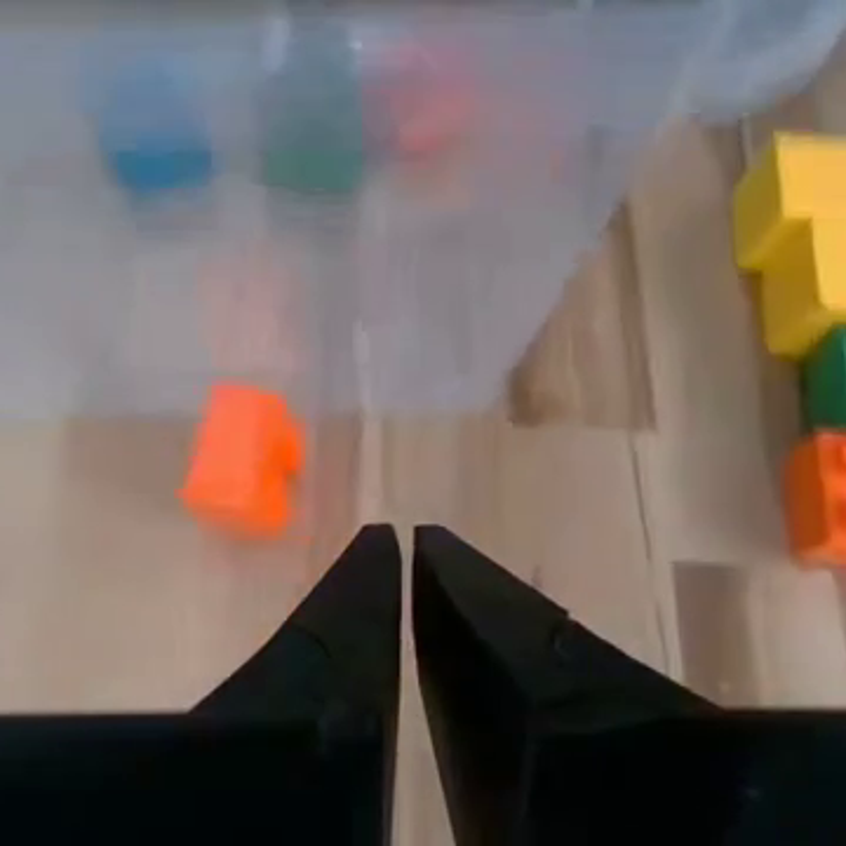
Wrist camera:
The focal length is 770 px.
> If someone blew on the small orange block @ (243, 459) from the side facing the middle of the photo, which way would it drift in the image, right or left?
Left
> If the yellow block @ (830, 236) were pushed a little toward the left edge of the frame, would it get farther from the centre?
No
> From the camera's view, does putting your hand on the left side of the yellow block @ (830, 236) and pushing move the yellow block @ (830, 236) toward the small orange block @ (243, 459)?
No
